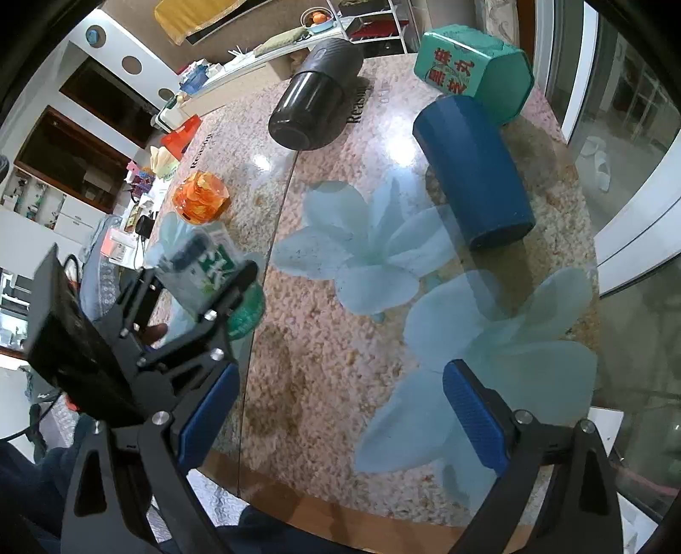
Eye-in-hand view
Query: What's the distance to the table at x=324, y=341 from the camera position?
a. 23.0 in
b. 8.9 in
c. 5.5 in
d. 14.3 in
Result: b
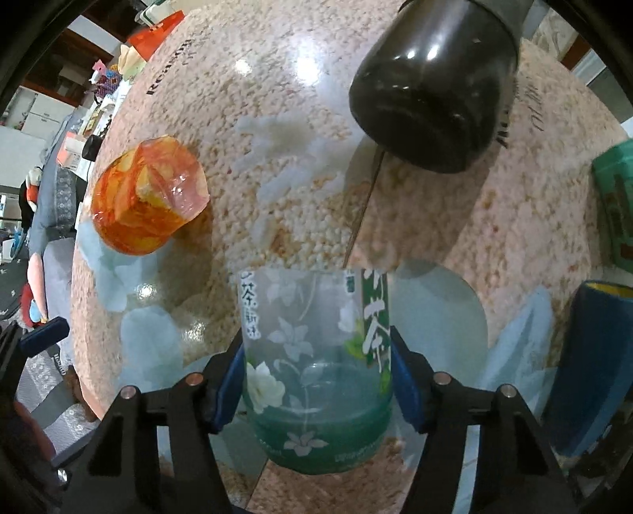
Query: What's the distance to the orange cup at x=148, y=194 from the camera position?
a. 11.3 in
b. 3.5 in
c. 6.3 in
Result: b
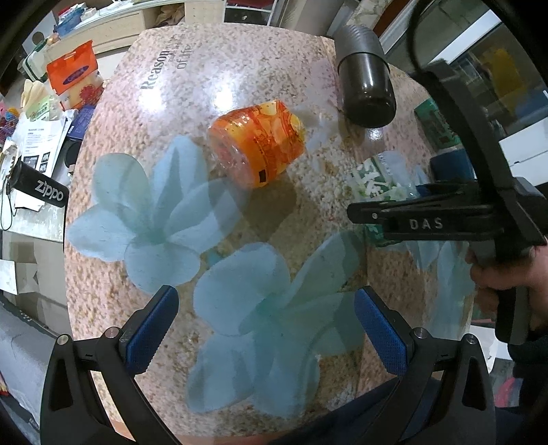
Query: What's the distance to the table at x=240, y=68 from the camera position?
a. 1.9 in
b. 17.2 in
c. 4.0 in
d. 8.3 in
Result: d
